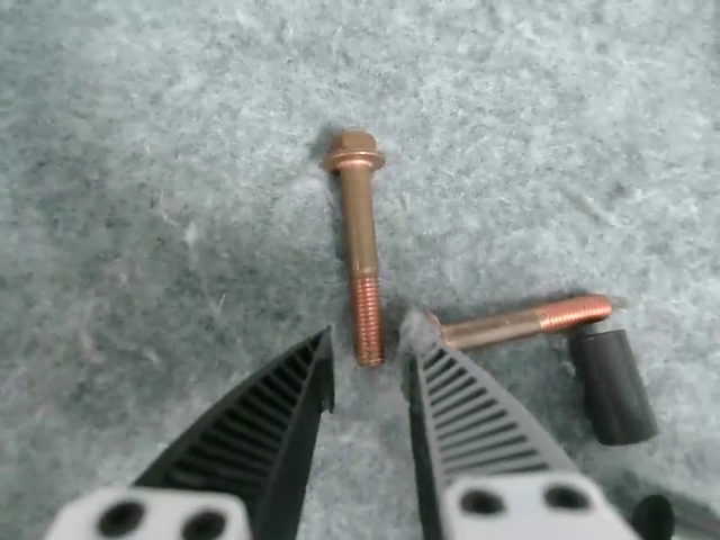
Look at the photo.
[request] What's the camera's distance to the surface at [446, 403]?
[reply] 10.1 centimetres
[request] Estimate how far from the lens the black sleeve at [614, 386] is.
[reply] 16.1 centimetres
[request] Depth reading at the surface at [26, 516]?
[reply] 13.7 centimetres
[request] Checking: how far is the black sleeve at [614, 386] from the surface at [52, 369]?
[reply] 16.9 centimetres
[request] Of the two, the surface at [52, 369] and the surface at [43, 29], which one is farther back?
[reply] The surface at [43, 29]
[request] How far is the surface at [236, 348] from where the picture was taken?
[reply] 15.5 centimetres
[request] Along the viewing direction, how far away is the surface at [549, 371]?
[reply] 17.0 centimetres
